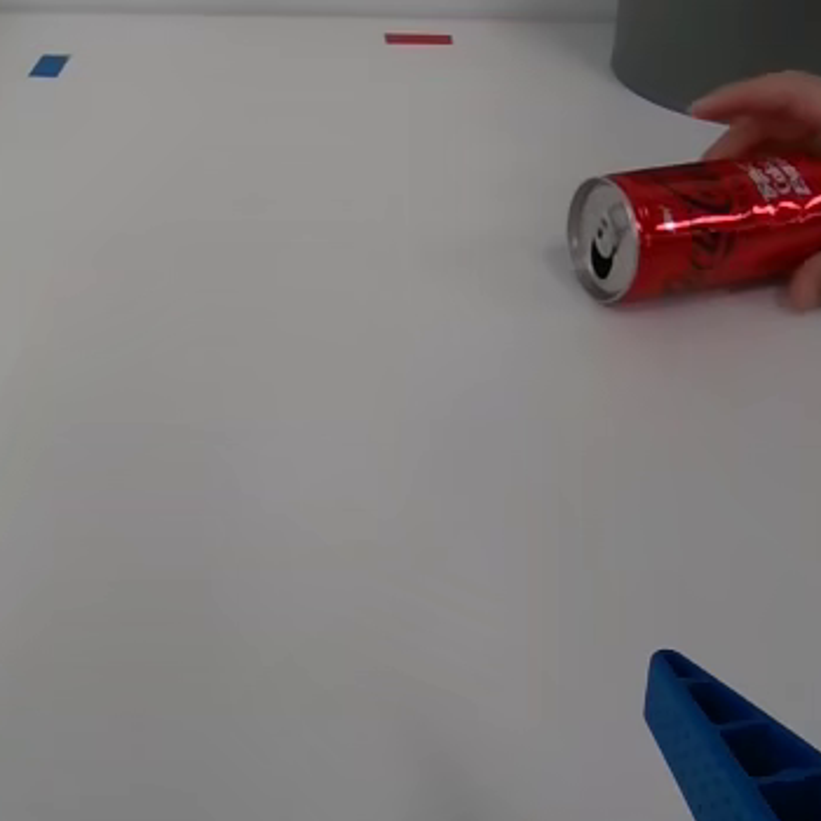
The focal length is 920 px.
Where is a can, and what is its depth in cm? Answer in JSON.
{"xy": [709, 224], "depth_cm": 36.3}
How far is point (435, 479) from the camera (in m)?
0.316
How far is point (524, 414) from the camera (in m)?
0.341
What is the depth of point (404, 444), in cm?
32.9
